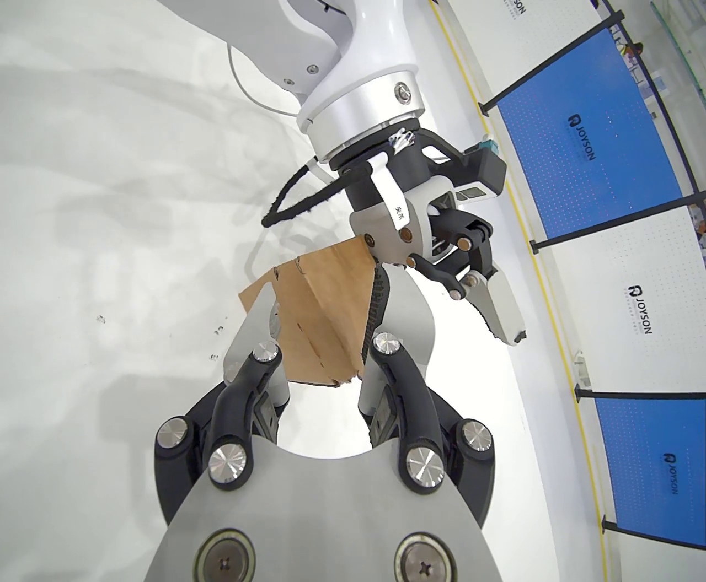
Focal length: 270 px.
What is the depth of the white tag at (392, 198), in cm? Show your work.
Actual size ~ 4.4 cm
Edges: (374, 156), (404, 225)
Apparent size = sqrt((404 - 374)**2 + (225 - 156)**2) = 75 px
Distance from the camera = focal length * actual size / apparent size = 270 * 4.4 / 75 = 15.8 cm
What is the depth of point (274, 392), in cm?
8.7
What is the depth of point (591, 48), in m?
1.69
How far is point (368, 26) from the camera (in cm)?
13.2
